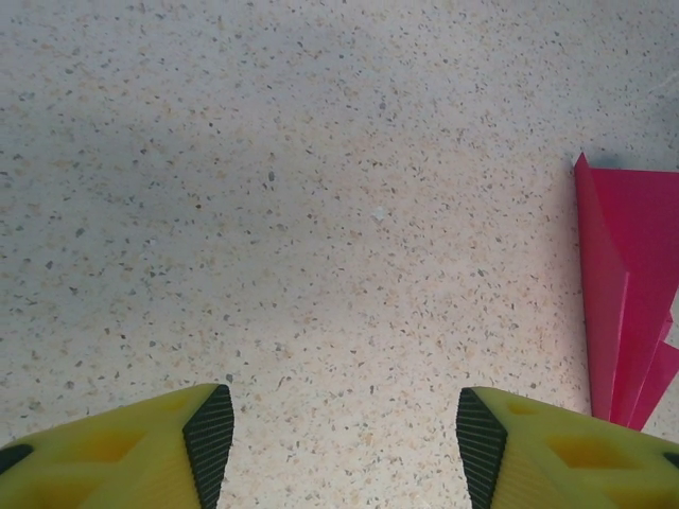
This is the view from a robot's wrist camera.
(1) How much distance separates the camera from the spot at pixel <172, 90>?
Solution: Roughly 21.6 centimeters.
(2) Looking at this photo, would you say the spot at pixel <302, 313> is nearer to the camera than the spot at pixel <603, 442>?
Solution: No.
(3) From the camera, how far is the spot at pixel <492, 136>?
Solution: Roughly 27.5 centimeters.
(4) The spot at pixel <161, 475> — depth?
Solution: Roughly 6.3 centimeters.
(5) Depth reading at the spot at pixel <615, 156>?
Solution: Roughly 30.7 centimeters.
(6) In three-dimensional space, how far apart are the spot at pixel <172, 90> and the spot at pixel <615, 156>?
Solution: Roughly 31.0 centimeters.
